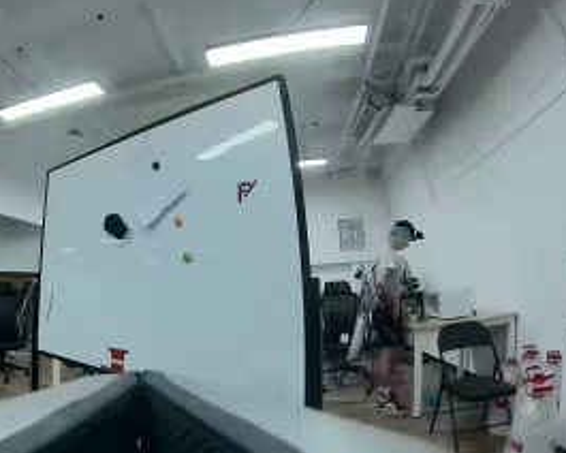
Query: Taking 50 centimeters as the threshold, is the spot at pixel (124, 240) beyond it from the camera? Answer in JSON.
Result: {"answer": true}
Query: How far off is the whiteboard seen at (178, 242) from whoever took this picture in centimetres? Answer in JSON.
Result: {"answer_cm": 96.5}
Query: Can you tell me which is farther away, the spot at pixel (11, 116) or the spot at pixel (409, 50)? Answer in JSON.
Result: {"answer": "spot at pixel (409, 50)"}
